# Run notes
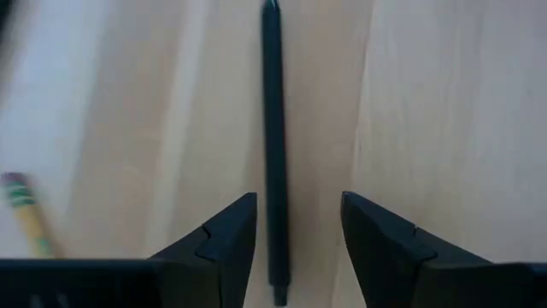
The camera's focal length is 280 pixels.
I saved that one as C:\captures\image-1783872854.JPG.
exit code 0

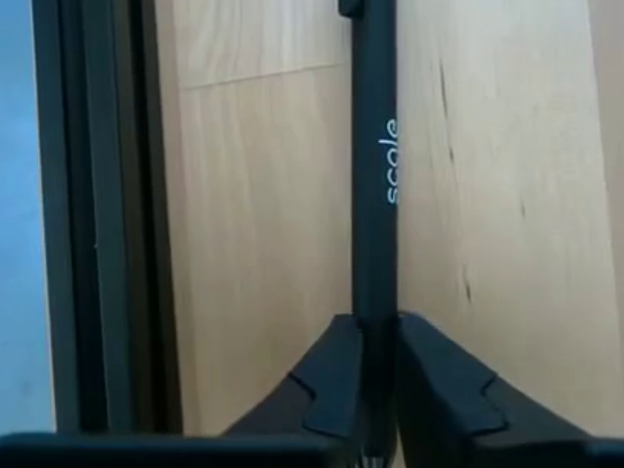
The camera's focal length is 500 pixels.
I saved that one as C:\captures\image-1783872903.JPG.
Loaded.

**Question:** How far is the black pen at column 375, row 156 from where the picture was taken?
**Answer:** I'd estimate 9.3 centimeters.

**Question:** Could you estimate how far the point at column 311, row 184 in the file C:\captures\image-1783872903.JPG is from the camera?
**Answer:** Close to 9.8 centimeters.

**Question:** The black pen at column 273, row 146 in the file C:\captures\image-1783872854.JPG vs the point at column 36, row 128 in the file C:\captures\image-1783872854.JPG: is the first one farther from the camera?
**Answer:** nope

